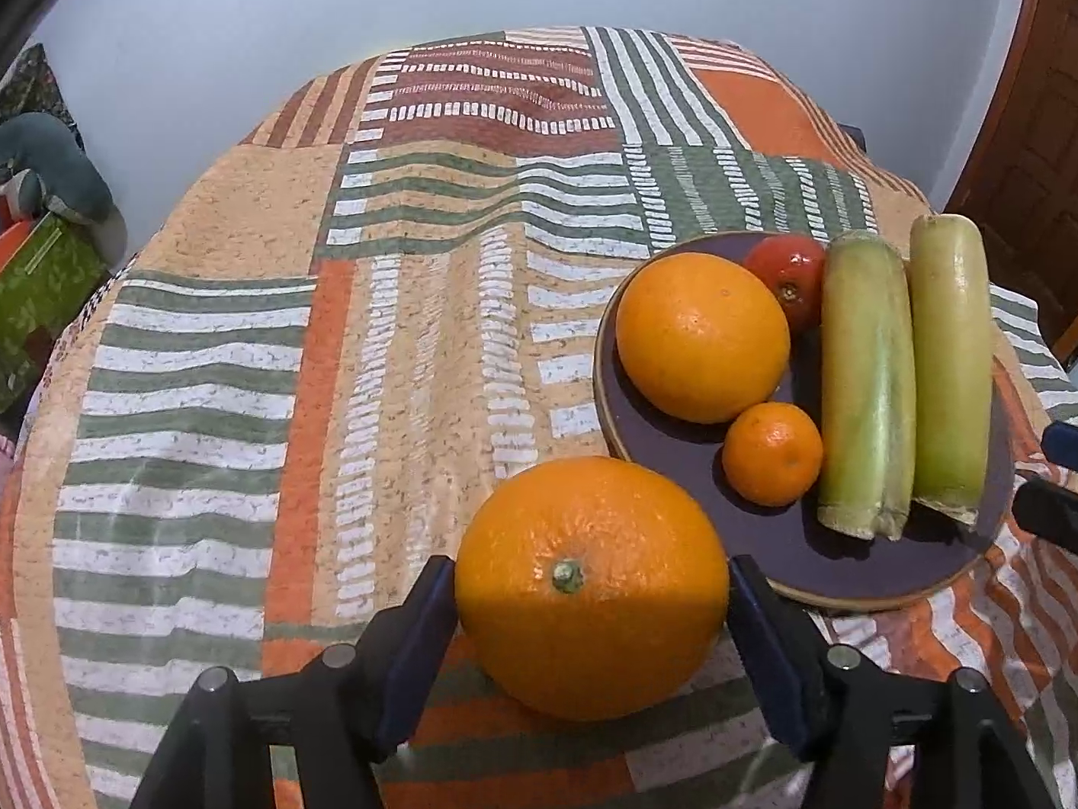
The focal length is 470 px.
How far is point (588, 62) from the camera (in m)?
0.339
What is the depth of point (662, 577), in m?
0.093
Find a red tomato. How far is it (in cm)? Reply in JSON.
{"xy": [787, 279], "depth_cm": 17.1}
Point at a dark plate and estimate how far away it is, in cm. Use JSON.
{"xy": [883, 576], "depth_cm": 13.0}
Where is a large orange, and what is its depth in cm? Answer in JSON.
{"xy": [591, 588], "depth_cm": 9.1}
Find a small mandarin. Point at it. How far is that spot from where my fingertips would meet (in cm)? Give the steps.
Where the fingertips would meet: pixel (593, 565), depth ~ 13.1 cm
Small mandarin: pixel (772, 454), depth ~ 13.8 cm
Forward = object depth - fingertip depth = 13.8 - 13.1 = 0.7 cm
Right of the fingertips ~ 5.5 cm
Down from the fingertips ~ -3.1 cm
Total distance = sqrt(forward**2 + right**2 + down**2) = sqrt(0.7**2 + 5.5**2 + (-3.1)**2) = 6.4 cm
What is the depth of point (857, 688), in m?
0.063
